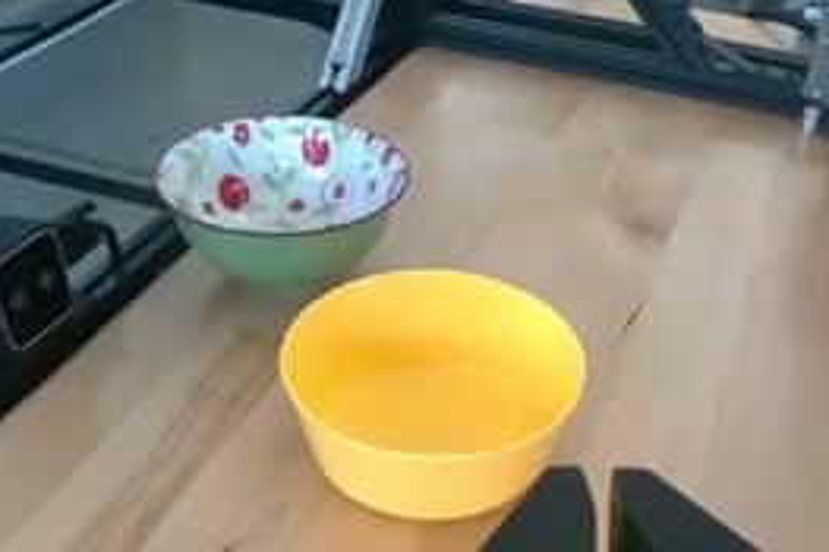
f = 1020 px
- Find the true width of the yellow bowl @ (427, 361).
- 10.2 centimeters
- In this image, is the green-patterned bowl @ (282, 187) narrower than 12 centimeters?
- yes
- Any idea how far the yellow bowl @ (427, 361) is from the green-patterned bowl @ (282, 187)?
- 11.0 centimeters
